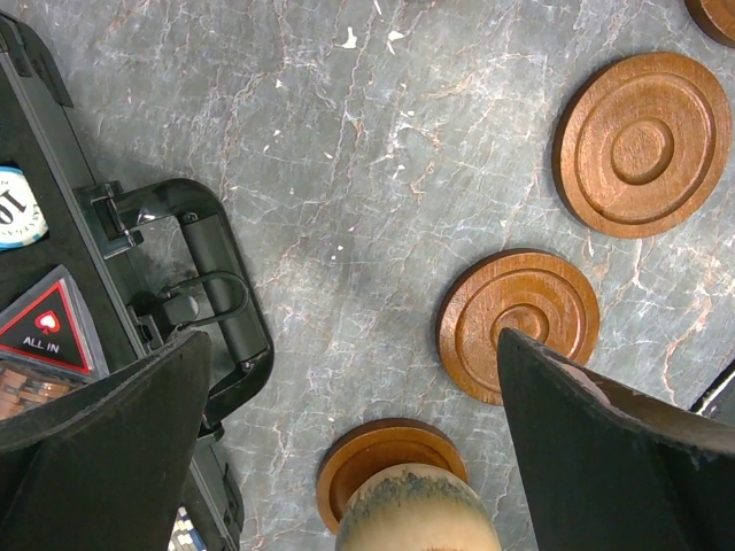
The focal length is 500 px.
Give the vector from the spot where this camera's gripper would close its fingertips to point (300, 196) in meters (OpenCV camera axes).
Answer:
(-0.035, -0.066, 0.147)

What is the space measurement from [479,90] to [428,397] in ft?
0.67

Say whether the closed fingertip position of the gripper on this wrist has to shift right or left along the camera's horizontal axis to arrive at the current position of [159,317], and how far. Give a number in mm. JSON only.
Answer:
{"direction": "left", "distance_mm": 107}

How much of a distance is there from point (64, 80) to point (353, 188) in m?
0.17

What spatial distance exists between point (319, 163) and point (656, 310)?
252mm

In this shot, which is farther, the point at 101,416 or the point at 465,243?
the point at 465,243

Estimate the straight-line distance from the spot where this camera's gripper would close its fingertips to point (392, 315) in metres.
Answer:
0.18

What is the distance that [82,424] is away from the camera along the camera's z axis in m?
0.08

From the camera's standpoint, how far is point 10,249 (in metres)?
0.24

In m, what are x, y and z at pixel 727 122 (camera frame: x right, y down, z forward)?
(0.218, -0.093, 0.302)

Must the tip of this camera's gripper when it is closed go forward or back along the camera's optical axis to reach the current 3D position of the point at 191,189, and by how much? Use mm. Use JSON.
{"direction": "forward", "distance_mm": 120}

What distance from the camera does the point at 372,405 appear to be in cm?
34.4

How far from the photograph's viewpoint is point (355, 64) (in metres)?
0.28

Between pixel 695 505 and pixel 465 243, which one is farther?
pixel 465 243

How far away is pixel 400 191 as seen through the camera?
302 mm

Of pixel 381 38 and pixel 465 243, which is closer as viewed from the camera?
pixel 381 38

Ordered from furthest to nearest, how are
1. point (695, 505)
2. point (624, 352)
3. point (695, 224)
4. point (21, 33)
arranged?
point (624, 352) > point (695, 224) > point (21, 33) > point (695, 505)

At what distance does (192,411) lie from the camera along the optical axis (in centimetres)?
13.0

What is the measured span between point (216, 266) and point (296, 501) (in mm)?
191

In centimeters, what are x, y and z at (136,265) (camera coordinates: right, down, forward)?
(-13.2, -0.6, 28.0)

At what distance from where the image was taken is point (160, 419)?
109 mm

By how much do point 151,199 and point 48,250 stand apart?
5.4cm

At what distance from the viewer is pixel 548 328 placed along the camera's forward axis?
0.33 m

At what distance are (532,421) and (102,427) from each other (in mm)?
92

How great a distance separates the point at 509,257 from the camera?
0.31 meters

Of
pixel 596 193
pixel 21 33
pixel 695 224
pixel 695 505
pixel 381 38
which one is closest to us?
pixel 695 505

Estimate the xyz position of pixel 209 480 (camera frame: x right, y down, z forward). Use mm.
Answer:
(-96, 124, 298)
